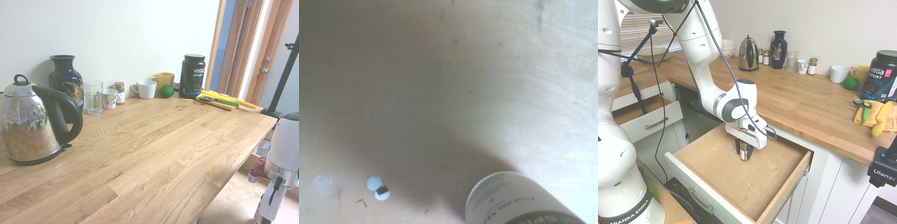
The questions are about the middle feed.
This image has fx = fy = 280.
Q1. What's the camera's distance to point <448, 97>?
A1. Around 6.8 inches.

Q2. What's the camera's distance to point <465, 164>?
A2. Around 7.0 inches.

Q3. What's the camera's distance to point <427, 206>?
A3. Around 7.0 inches.

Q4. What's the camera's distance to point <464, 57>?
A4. Around 6.8 inches.

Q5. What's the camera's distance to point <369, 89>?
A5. Around 6.8 inches.

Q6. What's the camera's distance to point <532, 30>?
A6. Around 6.8 inches.

